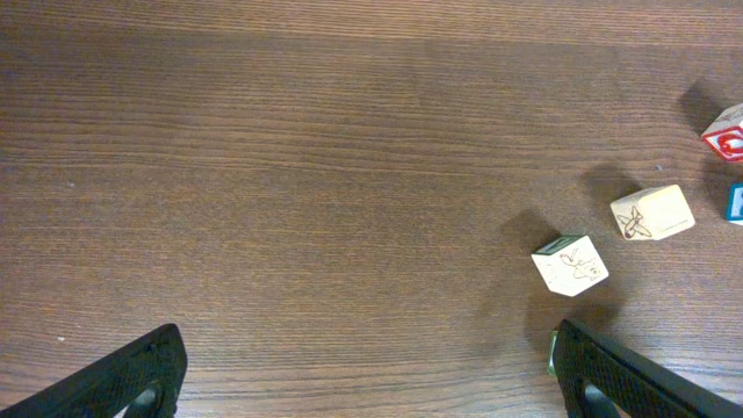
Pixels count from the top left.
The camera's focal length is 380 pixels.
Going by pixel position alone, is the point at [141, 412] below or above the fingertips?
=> below
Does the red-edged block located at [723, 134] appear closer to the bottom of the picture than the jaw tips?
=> no
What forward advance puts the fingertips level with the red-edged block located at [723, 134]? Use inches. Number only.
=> 7.9
